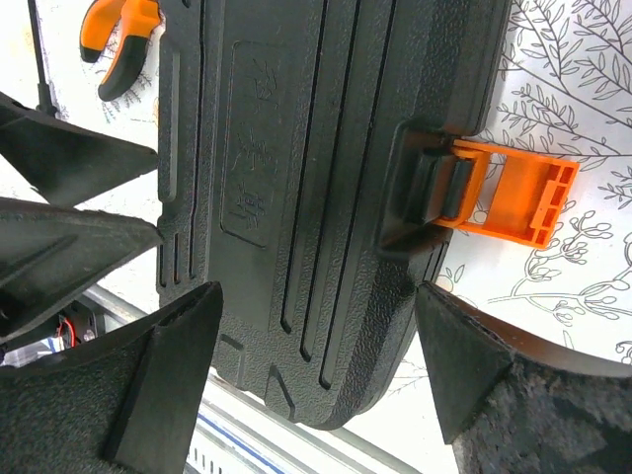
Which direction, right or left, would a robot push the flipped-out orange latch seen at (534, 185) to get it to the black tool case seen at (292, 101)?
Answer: left
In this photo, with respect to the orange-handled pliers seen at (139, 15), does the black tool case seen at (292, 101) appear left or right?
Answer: right
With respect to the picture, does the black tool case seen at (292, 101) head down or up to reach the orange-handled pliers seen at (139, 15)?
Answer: up
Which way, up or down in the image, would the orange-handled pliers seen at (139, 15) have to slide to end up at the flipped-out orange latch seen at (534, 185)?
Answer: down
